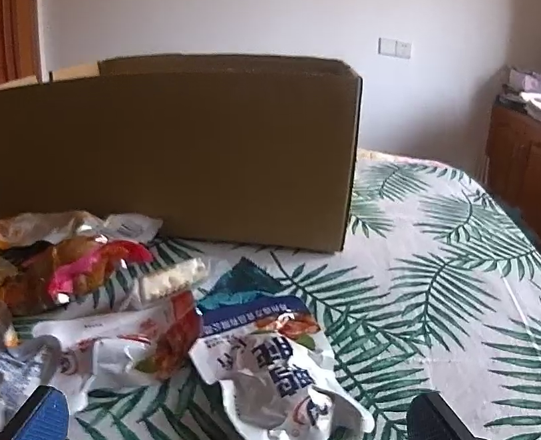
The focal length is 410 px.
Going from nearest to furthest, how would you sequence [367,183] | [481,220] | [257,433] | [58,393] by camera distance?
[58,393] → [257,433] → [481,220] → [367,183]

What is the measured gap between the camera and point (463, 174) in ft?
1.541

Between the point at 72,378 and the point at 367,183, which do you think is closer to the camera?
the point at 72,378

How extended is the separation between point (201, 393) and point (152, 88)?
18.4 centimetres

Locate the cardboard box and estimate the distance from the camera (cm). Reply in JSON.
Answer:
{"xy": [170, 158], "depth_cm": 26.8}

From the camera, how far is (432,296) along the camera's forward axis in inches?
9.71

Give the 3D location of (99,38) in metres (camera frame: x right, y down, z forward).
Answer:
(-0.916, -1.040, 1.982)

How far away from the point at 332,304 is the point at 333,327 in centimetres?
2.2

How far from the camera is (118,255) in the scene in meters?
0.208

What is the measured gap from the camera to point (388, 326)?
0.219 m

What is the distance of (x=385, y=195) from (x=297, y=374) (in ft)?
0.909

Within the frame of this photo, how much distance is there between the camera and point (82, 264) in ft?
0.619

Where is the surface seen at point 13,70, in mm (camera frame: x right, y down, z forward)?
(-832, -531, 1108)

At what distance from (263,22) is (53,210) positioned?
1.915 metres

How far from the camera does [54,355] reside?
161 millimetres

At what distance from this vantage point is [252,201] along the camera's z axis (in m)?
0.276

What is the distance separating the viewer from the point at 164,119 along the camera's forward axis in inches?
10.02

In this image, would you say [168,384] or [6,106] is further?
[6,106]
